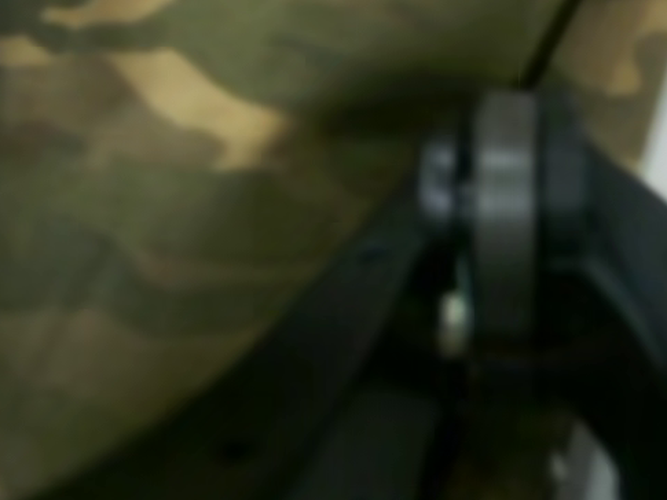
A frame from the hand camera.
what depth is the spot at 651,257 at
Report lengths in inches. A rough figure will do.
I'd estimate 3 inches.
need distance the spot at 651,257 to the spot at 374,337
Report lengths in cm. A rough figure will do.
Roughly 3 centimeters in a straight line.
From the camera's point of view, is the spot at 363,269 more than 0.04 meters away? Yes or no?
yes
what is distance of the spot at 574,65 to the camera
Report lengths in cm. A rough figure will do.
Estimated at 14 centimeters.
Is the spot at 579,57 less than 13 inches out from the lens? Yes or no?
yes
